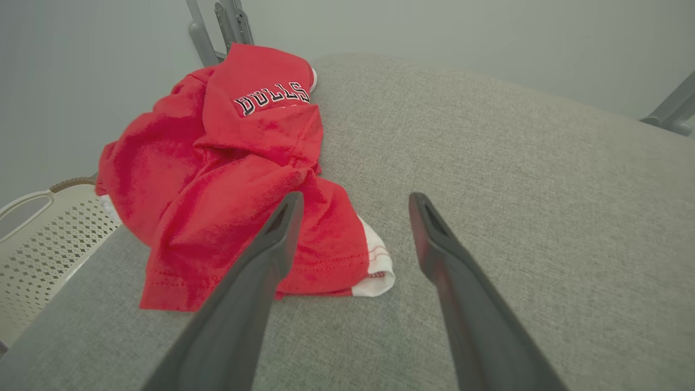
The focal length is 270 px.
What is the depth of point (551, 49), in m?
0.474
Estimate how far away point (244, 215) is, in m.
0.142
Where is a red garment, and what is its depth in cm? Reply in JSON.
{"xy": [203, 164], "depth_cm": 18.7}
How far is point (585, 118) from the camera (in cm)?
24.6
